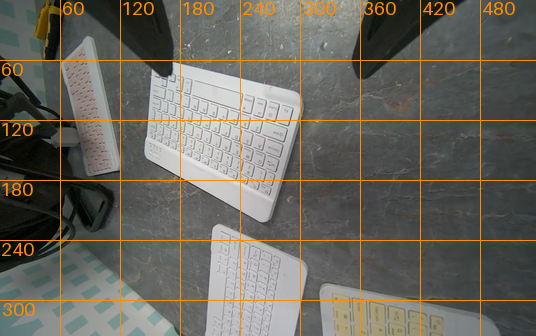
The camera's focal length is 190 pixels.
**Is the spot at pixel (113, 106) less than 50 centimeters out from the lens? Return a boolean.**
true

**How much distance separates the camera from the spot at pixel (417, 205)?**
17.2 centimeters

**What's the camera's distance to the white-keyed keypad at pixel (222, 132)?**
25.2 centimeters

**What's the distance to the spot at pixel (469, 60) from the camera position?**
14.4 centimeters

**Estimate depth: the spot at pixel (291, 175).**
22.3 centimeters

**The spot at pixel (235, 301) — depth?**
29.0 centimeters

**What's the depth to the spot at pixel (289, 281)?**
24.1 centimeters

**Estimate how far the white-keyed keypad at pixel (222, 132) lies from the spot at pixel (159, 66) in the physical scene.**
16.8 centimeters

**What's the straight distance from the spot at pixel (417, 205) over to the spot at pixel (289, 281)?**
16.5 centimeters

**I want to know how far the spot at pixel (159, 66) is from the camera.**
8.5 centimeters

